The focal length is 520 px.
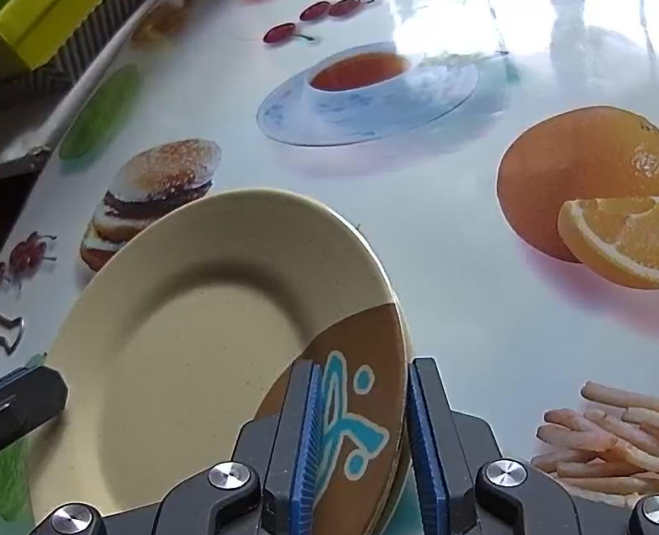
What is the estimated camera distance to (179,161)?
26.0cm

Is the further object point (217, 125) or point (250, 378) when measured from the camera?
point (217, 125)

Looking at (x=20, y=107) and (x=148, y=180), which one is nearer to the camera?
(x=148, y=180)

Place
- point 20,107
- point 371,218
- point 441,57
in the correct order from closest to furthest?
1. point 371,218
2. point 441,57
3. point 20,107

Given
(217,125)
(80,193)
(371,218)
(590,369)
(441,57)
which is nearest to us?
(590,369)

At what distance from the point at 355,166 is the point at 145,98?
0.632ft

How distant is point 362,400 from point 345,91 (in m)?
0.157

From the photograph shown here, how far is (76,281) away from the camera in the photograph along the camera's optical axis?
0.255 metres

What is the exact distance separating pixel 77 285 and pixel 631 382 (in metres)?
0.253

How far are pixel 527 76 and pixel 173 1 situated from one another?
345 millimetres

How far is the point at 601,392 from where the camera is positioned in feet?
0.400

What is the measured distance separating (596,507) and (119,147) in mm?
313

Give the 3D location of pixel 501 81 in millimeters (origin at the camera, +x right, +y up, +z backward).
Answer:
(69, 74, -189)

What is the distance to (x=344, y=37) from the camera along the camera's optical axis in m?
0.251

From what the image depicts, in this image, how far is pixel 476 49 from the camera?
204 millimetres

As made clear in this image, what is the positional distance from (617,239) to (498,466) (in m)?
0.094

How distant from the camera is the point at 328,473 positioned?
113mm

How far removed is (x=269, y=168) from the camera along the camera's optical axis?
22.4 cm

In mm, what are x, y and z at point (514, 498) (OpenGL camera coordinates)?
(28, -36, -71)

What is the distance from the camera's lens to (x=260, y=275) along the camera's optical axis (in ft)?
0.510

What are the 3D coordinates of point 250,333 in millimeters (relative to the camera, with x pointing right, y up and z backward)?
(-24, -20, -152)

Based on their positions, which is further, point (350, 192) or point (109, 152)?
point (109, 152)

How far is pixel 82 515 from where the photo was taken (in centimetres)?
6.8
